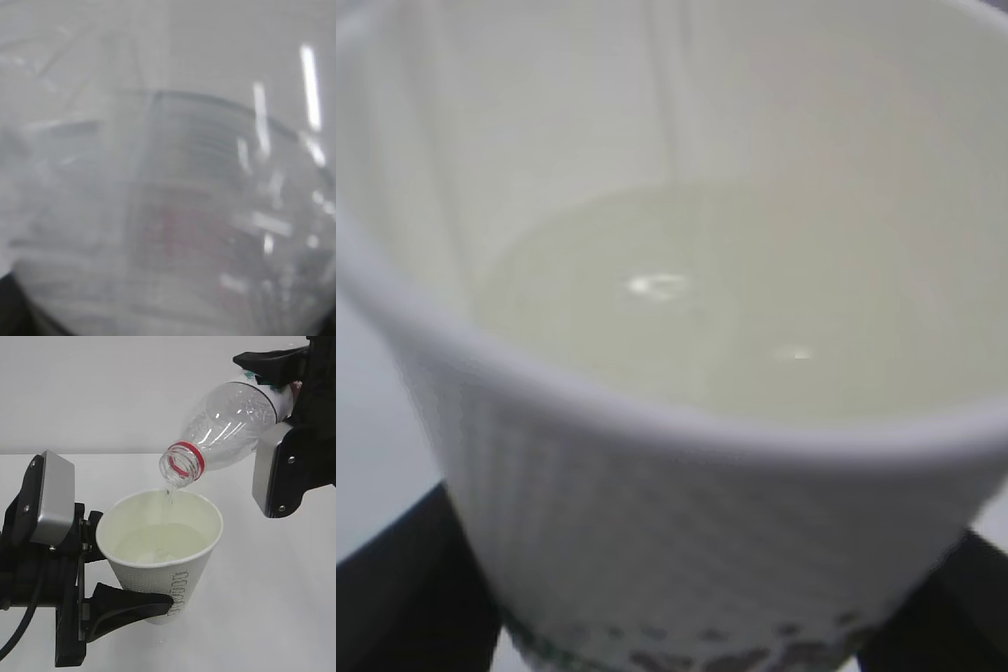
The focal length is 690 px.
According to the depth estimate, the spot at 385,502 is 0.323 meters from the camera.
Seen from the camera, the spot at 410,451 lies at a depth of 0.345 meters.
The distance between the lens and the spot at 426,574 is 0.079 meters.
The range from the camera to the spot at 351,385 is 0.380 meters.
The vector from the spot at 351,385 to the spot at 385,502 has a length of 0.087 meters.
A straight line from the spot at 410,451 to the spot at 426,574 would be 0.287 meters long.
